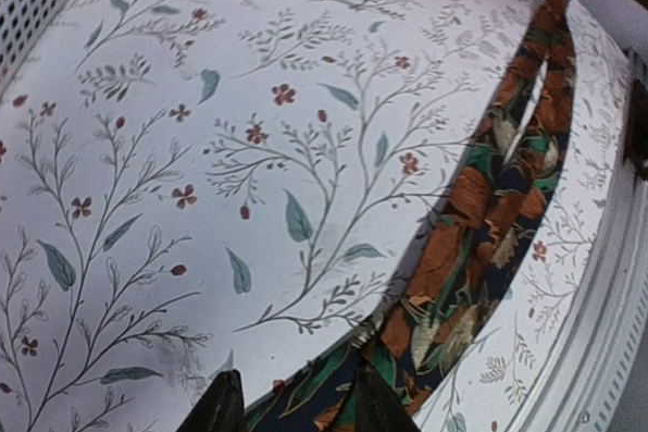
[INFO] side shift to align with the fabric near (x=498, y=201): Right by 14.5 cm.
[INFO] fingertips to the fabric near (x=498, y=201) along approach axis: 15.7 cm.
